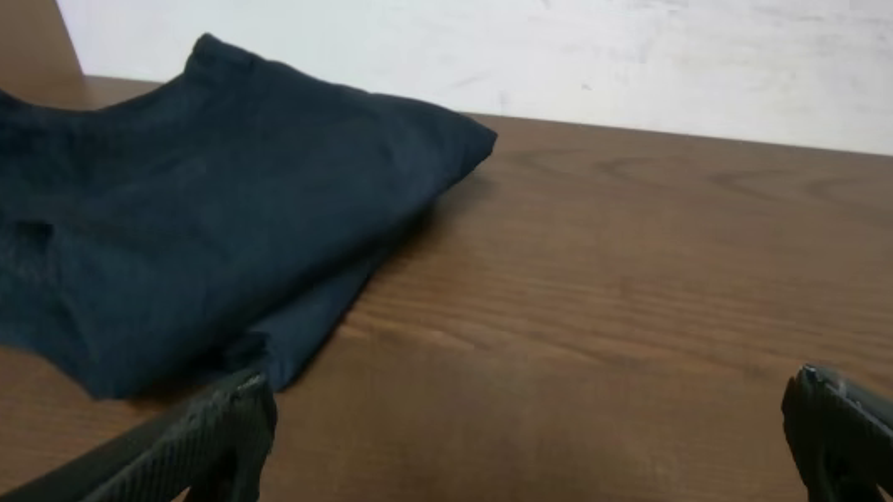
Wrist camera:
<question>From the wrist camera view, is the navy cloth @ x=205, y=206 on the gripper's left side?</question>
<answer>yes</answer>
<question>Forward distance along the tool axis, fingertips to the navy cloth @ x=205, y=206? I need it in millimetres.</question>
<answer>~175 millimeters</answer>
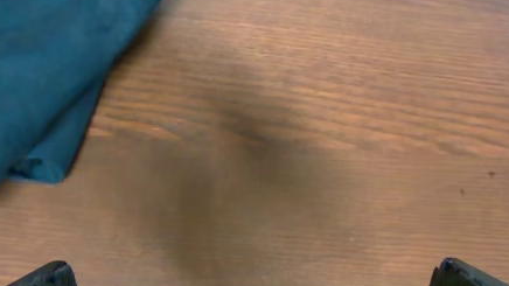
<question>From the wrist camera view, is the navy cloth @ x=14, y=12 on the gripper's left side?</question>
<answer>yes</answer>
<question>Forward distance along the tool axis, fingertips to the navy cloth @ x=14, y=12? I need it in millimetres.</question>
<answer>~228 millimeters</answer>
